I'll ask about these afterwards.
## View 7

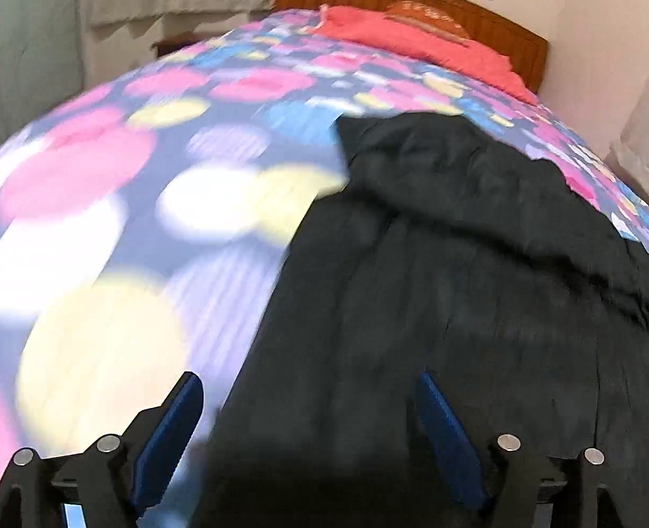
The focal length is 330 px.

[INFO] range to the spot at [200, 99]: 38.4 cm
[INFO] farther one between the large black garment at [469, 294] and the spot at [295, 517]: The large black garment at [469, 294]
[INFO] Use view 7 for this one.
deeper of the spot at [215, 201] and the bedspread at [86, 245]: The spot at [215, 201]
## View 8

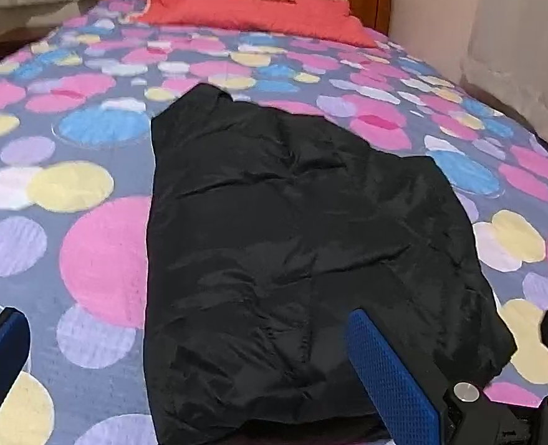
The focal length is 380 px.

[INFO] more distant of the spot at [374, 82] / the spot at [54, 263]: The spot at [374, 82]
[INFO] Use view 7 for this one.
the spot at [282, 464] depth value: 11.2 cm
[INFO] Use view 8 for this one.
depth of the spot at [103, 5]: 143.6 cm
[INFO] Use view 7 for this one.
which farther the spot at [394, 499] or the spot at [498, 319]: The spot at [498, 319]
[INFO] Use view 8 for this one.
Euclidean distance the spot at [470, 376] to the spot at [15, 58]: 111.2 cm
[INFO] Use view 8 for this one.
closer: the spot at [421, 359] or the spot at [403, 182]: The spot at [421, 359]
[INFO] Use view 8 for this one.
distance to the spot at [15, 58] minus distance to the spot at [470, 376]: 57.7 cm
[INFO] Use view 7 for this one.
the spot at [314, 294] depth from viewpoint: 17.4 cm
